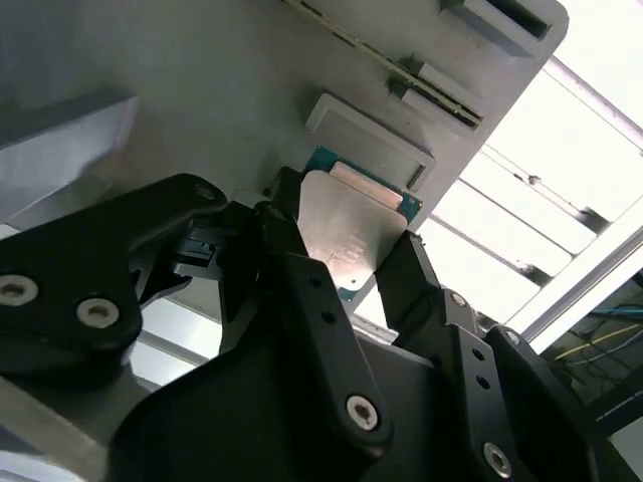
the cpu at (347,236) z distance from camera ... 0.144 meters
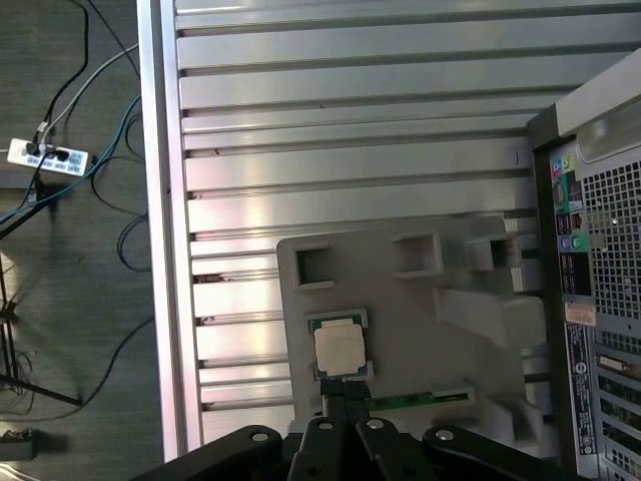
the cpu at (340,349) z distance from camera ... 0.350 meters
